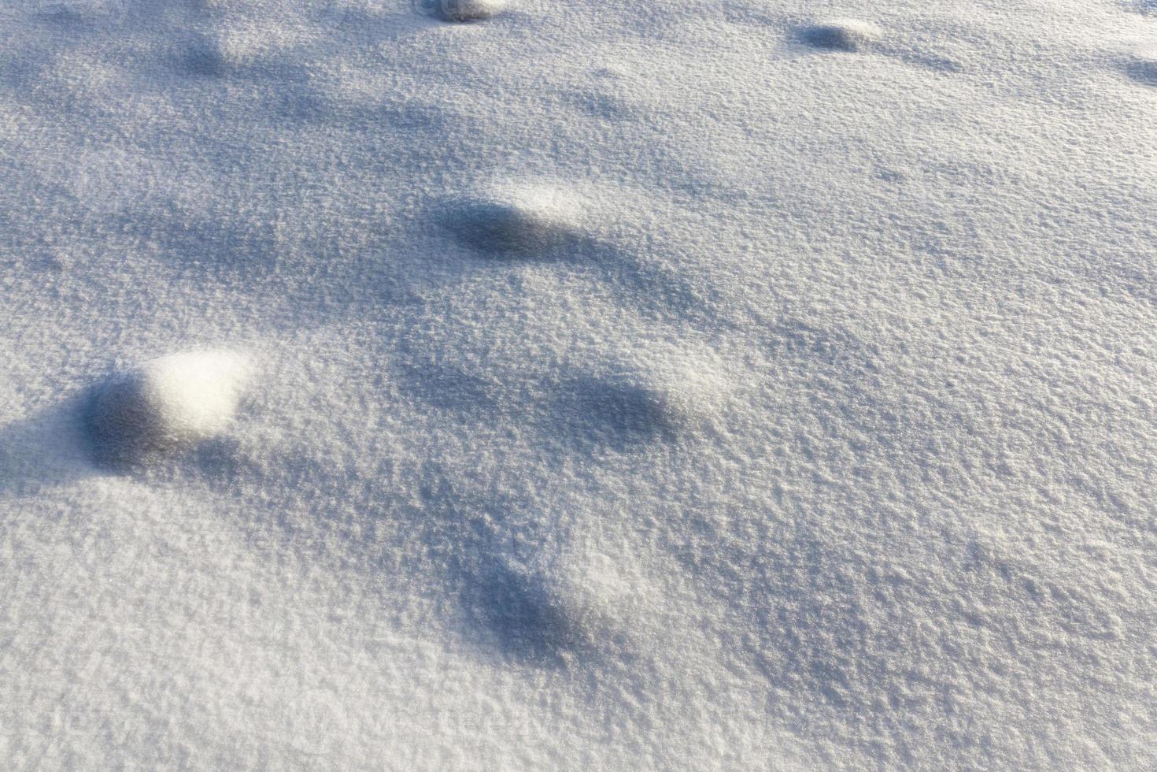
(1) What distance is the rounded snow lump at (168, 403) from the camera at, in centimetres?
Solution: 151.2 cm
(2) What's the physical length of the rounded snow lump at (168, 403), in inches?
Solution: 7.1 in
